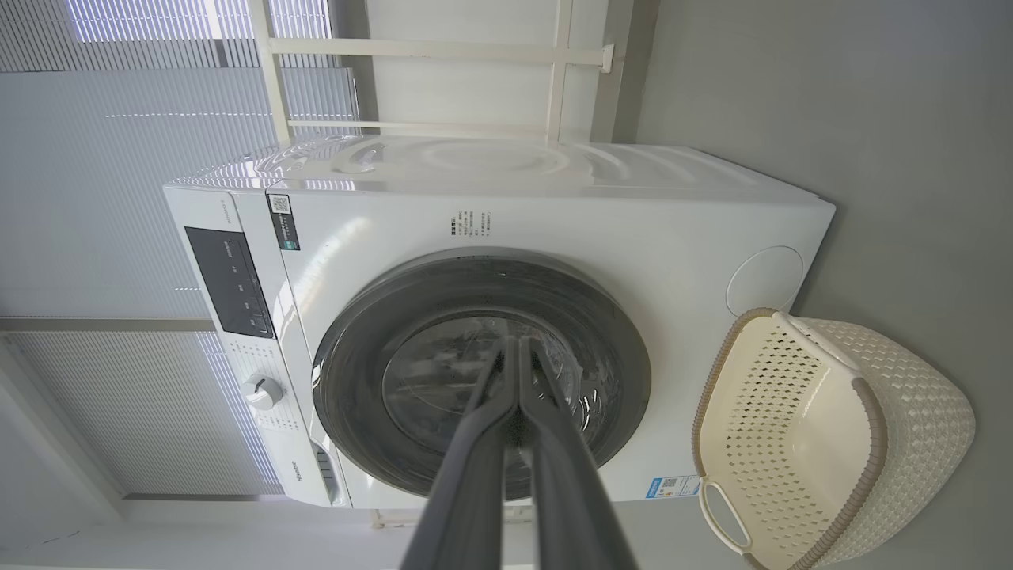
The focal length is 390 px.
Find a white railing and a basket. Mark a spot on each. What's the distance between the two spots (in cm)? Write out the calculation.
White railing: at (554, 54), depth ≈ 94.3 cm
Basket: at (835, 424), depth ≈ 46.0 cm
Difference in the image plane ≈ 78.8 cm
Depth difference = 94.3 − 46.0 = 48.3 cm
Distance = √(difference in the image plane² + depth difference²) = √(78.8² + 48.3²) = 92.4 cm
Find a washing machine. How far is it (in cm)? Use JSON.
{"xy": [388, 250], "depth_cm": 43.5}
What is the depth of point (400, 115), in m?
1.050
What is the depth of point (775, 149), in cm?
54.2
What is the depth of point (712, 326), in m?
0.507
